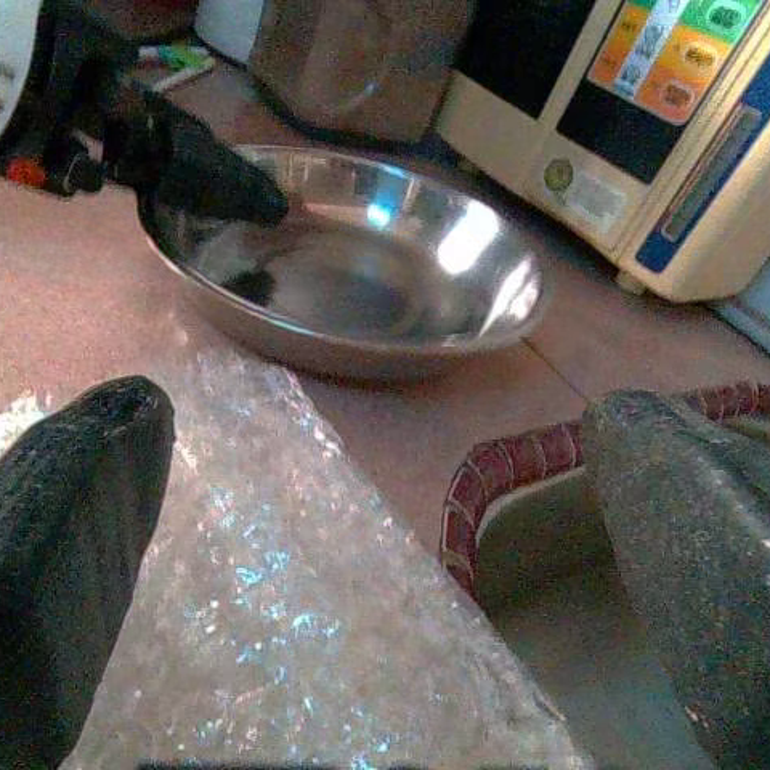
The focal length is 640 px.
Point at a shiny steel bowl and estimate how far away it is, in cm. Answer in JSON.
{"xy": [390, 276], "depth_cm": 30.6}
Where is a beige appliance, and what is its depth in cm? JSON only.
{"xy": [679, 129], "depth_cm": 33.2}
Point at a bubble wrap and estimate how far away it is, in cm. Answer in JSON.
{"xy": [294, 632], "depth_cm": 11.7}
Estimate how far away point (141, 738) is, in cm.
10.1
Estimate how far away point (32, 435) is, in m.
0.075
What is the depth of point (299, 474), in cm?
15.0
